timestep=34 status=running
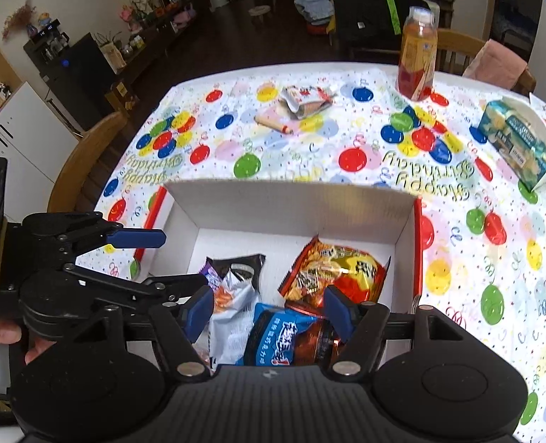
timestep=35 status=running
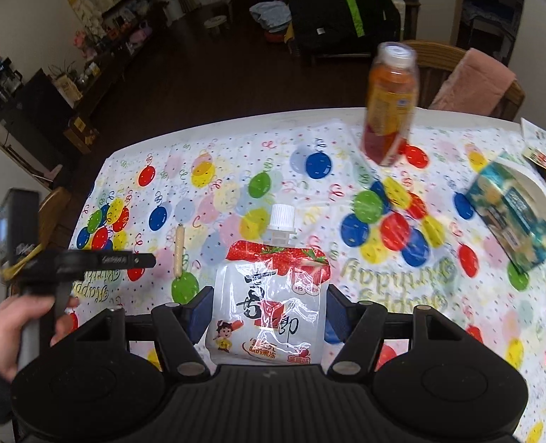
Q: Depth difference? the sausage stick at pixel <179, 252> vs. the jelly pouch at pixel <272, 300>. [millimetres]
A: Just about 253 millimeters.
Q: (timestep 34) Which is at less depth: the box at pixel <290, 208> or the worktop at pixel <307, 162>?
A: Should be the box.
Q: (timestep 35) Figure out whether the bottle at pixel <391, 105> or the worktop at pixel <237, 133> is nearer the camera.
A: The bottle, I think.
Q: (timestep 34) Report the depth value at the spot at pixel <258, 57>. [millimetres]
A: 1979 millimeters from the camera.
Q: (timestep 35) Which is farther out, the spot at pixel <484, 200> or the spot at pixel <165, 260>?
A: the spot at pixel <165, 260>
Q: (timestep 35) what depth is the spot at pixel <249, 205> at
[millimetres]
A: Somewhere near 394 millimeters.
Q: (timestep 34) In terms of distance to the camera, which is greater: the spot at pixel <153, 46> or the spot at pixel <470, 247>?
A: The spot at pixel <153, 46> is the farther one.
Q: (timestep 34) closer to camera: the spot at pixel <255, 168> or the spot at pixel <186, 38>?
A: The spot at pixel <255, 168> is closer to the camera.
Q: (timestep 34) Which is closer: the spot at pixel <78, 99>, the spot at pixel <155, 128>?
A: That would be the spot at pixel <155, 128>.
